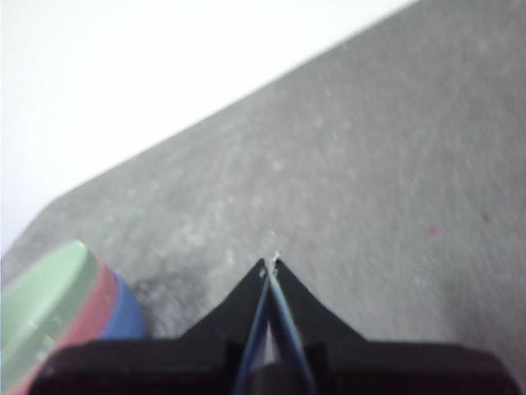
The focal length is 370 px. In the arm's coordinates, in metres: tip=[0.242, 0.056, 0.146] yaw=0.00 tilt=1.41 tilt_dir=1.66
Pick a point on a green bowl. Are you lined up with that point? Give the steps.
Green bowl: pixel (28, 298)
Where the gripper would land if it went straight down: below the picture
Offset right in the picture ≈ -0.294 m
Offset up in the picture ≈ 0.157 m
Picture right, in the arm's axes = (cos(yaw), sin(yaw)) = (cos(0.00), sin(0.00)) = (1.000, 0.000)
Picture up, in the arm's axes = (-sin(yaw), cos(yaw)) = (0.000, 1.000)
Move = offset right × picture right + offset up × picture up = -0.294 × (1.000, 0.000) + 0.157 × (0.000, 1.000) = (-0.294, 0.157) m
New position = tip + move = (0.242, 0.056) + (-0.294, 0.157) = (-0.052, 0.213) m
Length of the move = √((-0.294)² + 0.157²) = 0.333 m
Lined up (within 0.02 m)? 0.333 ≥ 0.02, so no
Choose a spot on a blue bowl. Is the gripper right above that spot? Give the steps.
Blue bowl: pixel (125, 324)
Where the gripper would land if it went straight down: below the picture
Offset right in the picture ≈ -0.182 m
Offset up in the picture ≈ 0.108 m
Picture right, in the arm's axes = (cos(yaw), sin(yaw)) = (cos(0.00), sin(0.00)) = (1.000, 0.000)
Picture up, in the arm's axes = (-sin(yaw), cos(yaw)) = (0.000, 1.000)
Move = offset right × picture right + offset up × picture up = -0.182 × (1.000, 0.000) + 0.108 × (0.000, 1.000) = (-0.182, 0.108) m
New position = tip + move = (0.242, 0.056) + (-0.182, 0.108) = (0.060, 0.164) m
Length of the move = √((-0.182)² + 0.108²) = 0.212 m
Lined up (within 0.02 m)? 0.212 ≥ 0.02, so no
